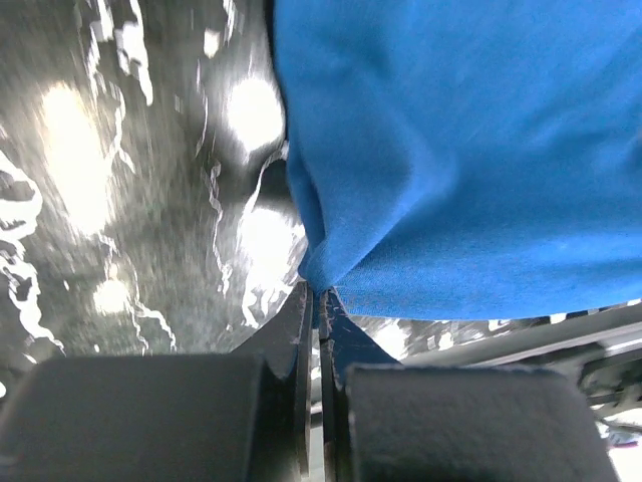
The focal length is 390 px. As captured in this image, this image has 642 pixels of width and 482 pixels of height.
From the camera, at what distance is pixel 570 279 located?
20.8cm

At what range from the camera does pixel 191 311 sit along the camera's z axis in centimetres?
21.6

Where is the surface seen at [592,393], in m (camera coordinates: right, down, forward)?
(0.022, 0.012, 0.032)

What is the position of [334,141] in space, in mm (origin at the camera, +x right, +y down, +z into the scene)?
(6, -48, 183)

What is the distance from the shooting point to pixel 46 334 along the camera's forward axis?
0.196 m

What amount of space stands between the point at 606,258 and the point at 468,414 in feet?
0.748

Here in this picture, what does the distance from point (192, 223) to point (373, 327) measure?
5.16 inches

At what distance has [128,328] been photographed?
20.8 centimetres

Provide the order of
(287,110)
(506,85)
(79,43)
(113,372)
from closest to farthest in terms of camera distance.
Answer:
(113,372) → (79,43) → (287,110) → (506,85)

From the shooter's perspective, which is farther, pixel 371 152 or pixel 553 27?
pixel 553 27

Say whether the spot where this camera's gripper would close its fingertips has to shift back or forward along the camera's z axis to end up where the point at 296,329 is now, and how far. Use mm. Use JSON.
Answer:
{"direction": "back", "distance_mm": 54}

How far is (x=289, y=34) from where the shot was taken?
17.5 cm

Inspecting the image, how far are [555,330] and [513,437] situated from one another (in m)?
0.346

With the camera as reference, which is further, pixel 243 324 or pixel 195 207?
pixel 243 324

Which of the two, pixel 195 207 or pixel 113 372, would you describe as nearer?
pixel 113 372

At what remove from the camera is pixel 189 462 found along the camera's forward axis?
0.037 m

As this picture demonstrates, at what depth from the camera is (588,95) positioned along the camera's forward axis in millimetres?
225

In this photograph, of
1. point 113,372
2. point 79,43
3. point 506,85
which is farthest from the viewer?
point 506,85

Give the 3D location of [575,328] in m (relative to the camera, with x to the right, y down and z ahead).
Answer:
(0.214, 0.071, 0.327)

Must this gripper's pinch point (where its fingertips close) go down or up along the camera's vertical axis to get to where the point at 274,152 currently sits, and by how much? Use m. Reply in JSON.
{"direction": "up", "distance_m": 0.066}

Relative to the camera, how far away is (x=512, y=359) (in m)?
0.317

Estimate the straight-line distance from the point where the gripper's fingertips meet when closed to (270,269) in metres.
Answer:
0.078

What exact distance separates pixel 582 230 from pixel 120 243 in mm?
238

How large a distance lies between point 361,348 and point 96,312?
169mm

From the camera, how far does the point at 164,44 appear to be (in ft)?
0.545

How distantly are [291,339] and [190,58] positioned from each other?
0.142 metres

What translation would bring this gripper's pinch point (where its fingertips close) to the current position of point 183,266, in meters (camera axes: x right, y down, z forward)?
(-0.071, -0.008, 0.056)
